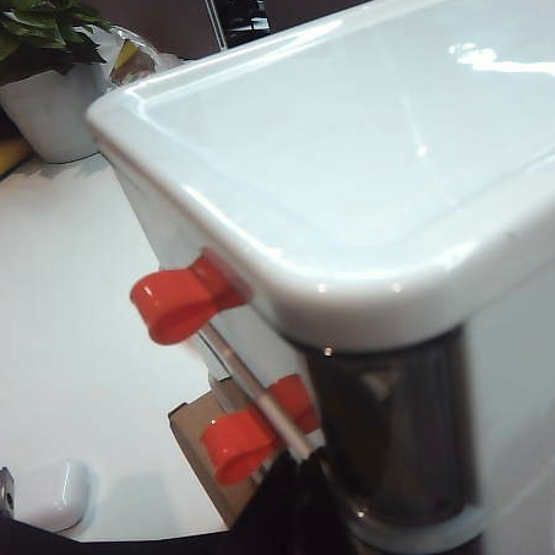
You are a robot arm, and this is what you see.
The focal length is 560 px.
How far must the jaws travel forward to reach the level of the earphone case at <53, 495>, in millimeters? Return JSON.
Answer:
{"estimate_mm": 143}
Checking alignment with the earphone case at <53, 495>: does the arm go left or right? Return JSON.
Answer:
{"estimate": "left"}
